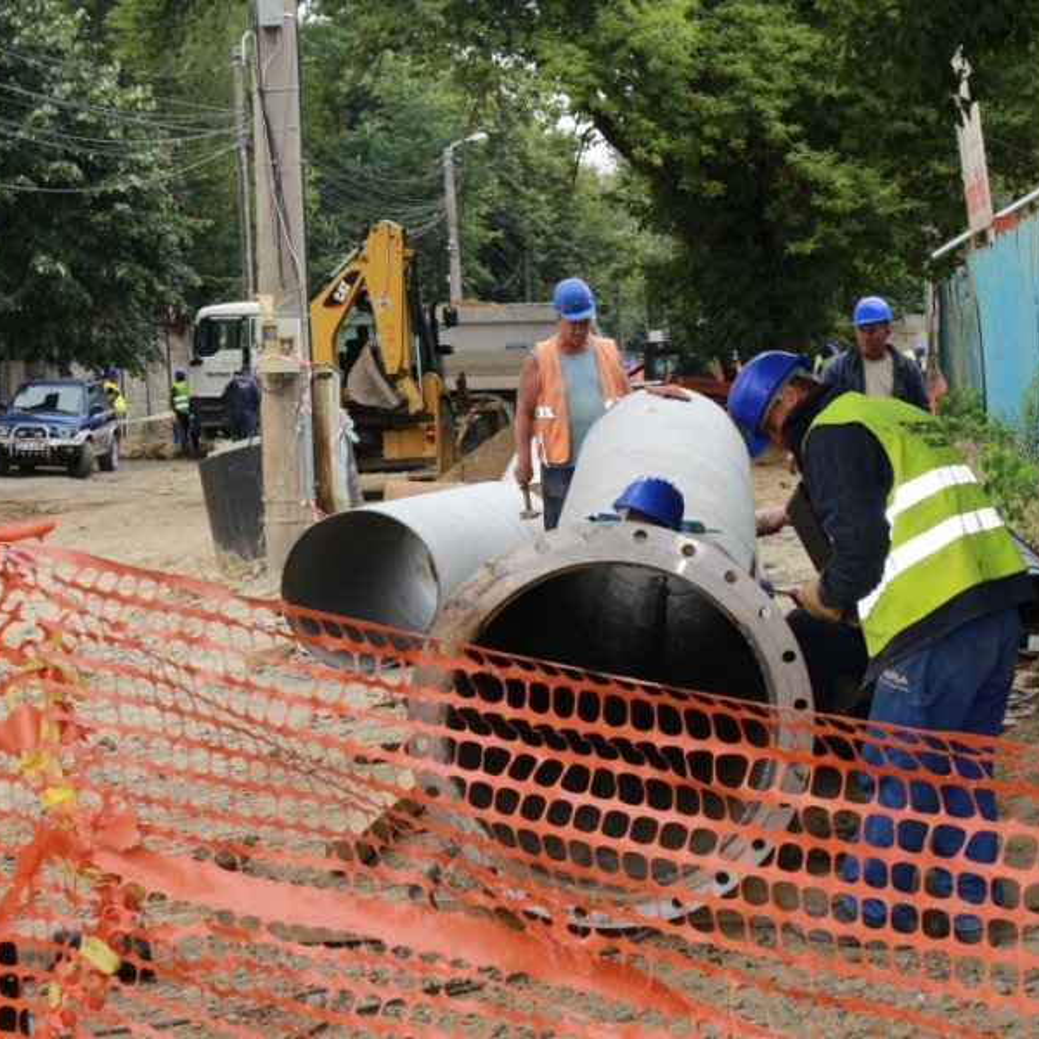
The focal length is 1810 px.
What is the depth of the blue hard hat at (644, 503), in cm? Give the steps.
Opposite edges: (614, 501), (684, 518)
Actual size ≈ 23.8 cm
Apparent size = √((684 − 614)² + (518 − 501)²) = 72 px
Depth = focal length × actual size ÷ apparent size = 1810 × 23.8 ÷ 72 = 598.3 cm
